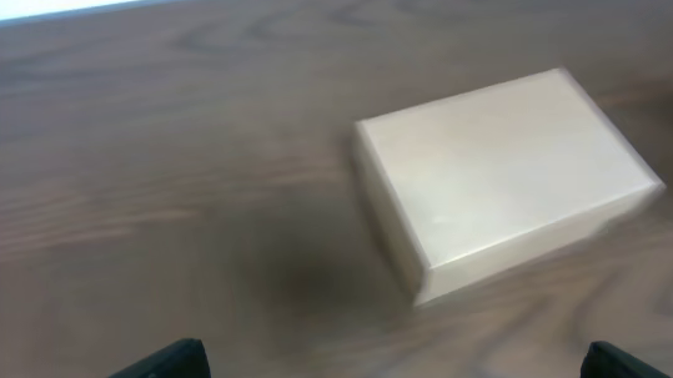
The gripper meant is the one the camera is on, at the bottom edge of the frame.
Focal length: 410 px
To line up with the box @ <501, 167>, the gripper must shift right.
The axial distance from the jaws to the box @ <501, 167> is 22.0 cm.
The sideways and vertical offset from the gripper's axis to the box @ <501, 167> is 8.3 cm to the right and 2.8 cm down.
